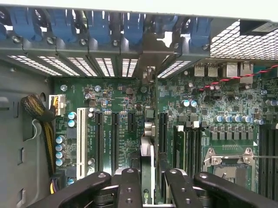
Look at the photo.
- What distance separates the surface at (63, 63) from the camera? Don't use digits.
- fourteen centimetres
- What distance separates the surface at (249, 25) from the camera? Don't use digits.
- nine centimetres
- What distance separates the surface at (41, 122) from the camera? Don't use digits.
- eighteen centimetres
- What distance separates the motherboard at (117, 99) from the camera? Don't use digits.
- twenty-two centimetres
